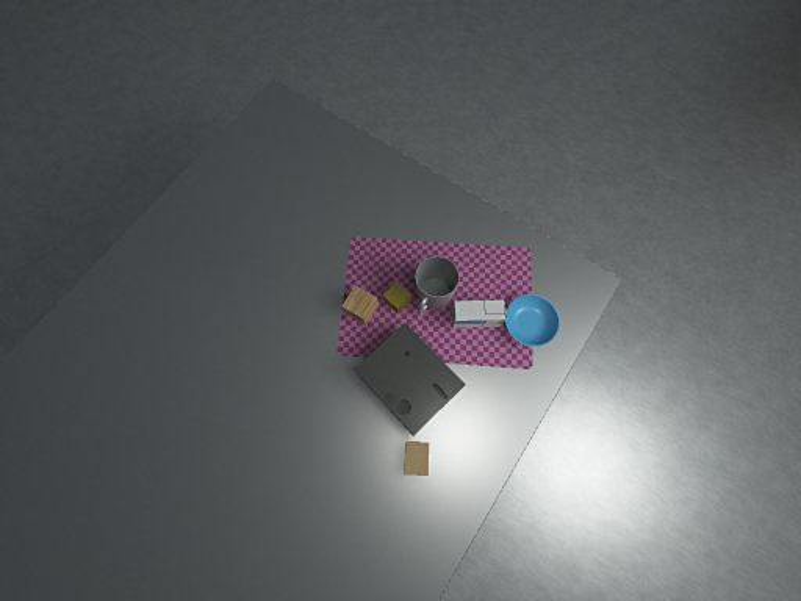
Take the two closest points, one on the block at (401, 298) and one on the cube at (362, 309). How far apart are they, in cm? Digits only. 1.3
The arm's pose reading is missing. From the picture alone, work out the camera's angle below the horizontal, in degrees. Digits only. 72
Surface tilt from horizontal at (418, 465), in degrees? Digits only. 0
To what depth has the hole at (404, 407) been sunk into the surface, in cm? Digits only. 1.3
